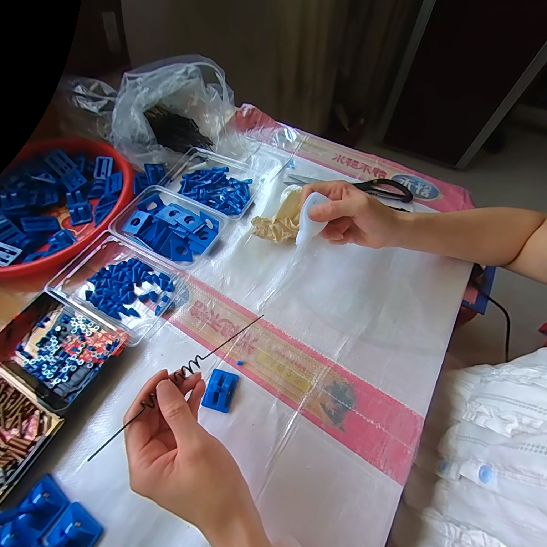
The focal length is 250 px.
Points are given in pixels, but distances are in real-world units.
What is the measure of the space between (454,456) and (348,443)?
0.488 ft

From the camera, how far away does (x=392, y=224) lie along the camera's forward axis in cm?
29.5

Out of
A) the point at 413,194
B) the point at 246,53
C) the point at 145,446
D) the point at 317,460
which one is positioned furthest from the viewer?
the point at 246,53

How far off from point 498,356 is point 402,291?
47.9 cm

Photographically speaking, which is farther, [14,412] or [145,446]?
[14,412]

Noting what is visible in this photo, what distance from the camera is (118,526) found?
0.850ft

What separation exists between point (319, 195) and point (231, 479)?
287 mm

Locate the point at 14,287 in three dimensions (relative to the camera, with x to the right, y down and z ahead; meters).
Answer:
(-0.407, 0.022, 0.391)

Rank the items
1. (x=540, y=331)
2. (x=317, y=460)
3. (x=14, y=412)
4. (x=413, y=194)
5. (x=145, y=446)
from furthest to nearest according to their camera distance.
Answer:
(x=540, y=331) → (x=413, y=194) → (x=14, y=412) → (x=317, y=460) → (x=145, y=446)

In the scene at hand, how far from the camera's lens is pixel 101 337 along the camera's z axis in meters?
0.349

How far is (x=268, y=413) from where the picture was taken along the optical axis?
0.300m

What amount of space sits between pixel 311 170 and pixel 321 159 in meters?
0.041

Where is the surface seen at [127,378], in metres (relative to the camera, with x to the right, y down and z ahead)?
(-0.191, 0.137, 0.326)

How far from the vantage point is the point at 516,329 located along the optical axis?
1205 millimetres

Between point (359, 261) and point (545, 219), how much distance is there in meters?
0.253

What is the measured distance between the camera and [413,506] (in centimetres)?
31.4

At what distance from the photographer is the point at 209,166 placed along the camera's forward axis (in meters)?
0.488

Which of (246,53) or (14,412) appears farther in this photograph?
(246,53)

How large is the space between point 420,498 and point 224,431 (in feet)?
0.872

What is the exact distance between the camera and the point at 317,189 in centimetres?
30.8

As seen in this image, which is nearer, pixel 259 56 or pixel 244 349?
pixel 244 349

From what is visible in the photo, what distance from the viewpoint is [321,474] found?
269 millimetres

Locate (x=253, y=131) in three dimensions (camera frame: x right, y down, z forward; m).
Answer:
(-0.044, -0.315, 0.553)
